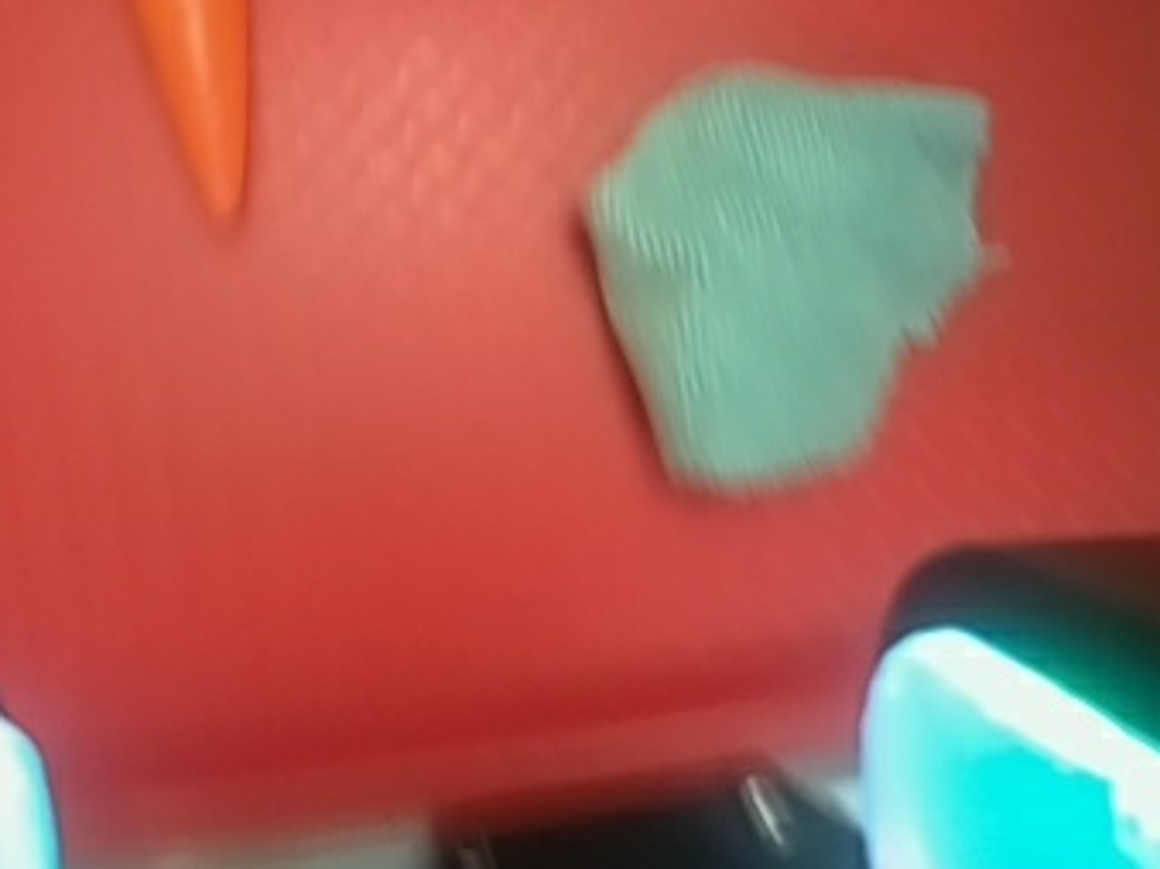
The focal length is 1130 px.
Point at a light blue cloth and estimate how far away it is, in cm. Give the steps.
Position in the image: (781, 230)
Edge pixels: (769, 487), (792, 77)
Span in pixels = sqrt((792 - 769)^2 + (487 - 77)^2) = 411 px
Actual span: about 9.4 cm
Depth = focal length * actual span / span in pixels = 1130 * 9.4 / 411 = 25.8 cm
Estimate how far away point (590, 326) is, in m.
0.257
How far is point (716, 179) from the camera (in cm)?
25.4
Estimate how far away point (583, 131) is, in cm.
25.9
